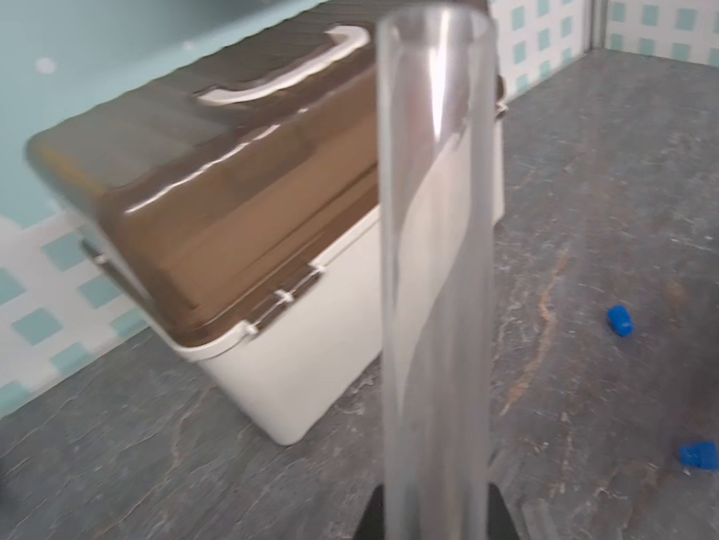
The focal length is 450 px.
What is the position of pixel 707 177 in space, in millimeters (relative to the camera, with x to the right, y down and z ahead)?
(379, -94, 429)

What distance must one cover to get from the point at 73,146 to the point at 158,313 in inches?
4.34

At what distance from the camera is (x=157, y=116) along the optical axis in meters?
0.296

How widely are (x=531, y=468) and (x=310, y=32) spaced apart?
0.344 metres

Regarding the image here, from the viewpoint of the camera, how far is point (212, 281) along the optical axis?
262 millimetres

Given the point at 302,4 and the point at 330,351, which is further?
the point at 302,4

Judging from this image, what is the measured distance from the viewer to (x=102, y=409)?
0.455m

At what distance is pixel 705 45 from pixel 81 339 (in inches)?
37.16

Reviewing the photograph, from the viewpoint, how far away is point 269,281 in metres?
0.280

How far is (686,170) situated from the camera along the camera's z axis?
44.6cm

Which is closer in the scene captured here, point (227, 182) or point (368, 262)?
point (227, 182)

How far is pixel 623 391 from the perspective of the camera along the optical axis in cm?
30.2

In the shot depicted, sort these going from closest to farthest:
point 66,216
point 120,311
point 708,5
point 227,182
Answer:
point 227,182, point 66,216, point 120,311, point 708,5

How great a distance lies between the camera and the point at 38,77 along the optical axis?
0.431 m

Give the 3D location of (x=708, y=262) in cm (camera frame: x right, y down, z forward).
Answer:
(31.3, -0.6, 35.4)

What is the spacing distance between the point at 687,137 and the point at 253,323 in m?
0.542

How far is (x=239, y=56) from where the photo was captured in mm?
355

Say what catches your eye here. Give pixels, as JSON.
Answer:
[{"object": "test tube", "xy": [436, 219]}]
